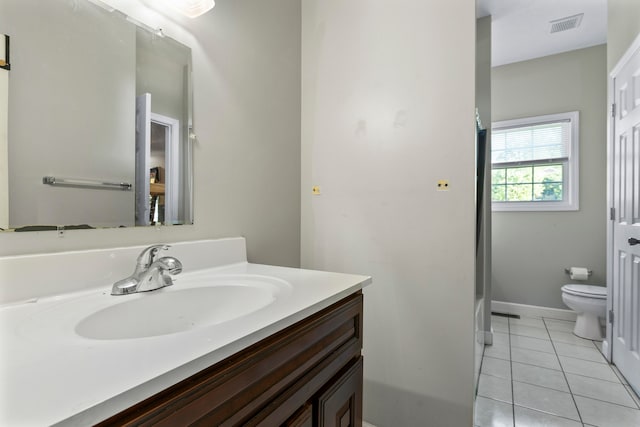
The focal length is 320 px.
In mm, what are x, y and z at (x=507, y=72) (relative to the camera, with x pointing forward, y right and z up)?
(3416, 1999, 1503)

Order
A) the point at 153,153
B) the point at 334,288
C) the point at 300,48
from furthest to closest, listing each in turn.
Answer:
the point at 300,48 > the point at 153,153 > the point at 334,288

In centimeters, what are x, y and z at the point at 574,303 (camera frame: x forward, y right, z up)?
(271, 215, -76)

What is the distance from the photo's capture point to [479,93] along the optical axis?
95.5 inches

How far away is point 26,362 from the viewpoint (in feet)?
1.47

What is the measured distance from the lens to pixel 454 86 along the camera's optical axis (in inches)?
54.5

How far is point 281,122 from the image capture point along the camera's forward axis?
1629 millimetres

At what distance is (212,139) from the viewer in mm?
1270

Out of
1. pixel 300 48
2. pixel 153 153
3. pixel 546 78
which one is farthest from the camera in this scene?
pixel 546 78

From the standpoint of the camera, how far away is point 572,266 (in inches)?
123

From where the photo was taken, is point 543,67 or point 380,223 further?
point 543,67

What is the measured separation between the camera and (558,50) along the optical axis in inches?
123

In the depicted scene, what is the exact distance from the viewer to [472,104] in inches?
53.4

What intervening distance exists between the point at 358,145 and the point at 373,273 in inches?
25.3

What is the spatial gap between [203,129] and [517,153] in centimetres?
337

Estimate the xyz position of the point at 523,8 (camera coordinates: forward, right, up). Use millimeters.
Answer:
(2484, 1578, 1589)

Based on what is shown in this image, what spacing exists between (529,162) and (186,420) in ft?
12.6

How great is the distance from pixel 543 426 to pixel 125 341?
6.49 ft

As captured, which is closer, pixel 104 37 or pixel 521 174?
pixel 104 37

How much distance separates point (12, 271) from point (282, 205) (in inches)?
41.6

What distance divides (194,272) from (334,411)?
63 centimetres

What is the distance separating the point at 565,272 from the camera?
124 inches

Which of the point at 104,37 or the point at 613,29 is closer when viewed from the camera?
the point at 104,37
